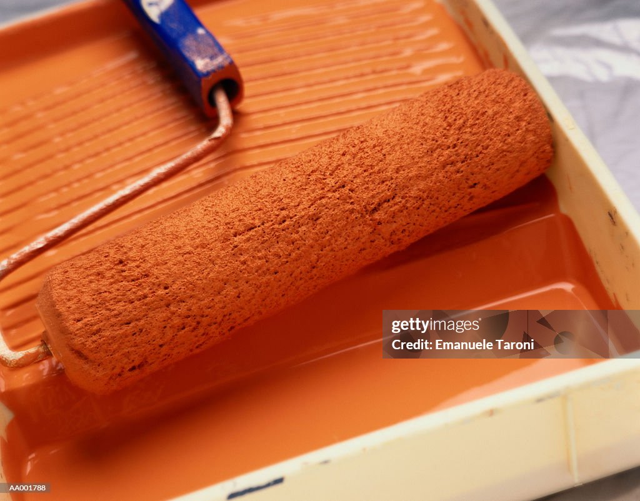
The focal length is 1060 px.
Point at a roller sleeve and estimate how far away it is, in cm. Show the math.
Location: (290, 231)
Edges: (52, 346), (540, 108)
Size in pixels = sqrt((540 - 52)^2 + (346 - 108)^2) = 543 px
Actual size ≈ 22.0 cm
Depth = focal length * actual size / size in pixels = 1060 * 22.0 / 543 = 42.9 cm
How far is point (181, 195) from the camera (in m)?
0.474
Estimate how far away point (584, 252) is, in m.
0.459
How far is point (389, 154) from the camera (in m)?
0.434
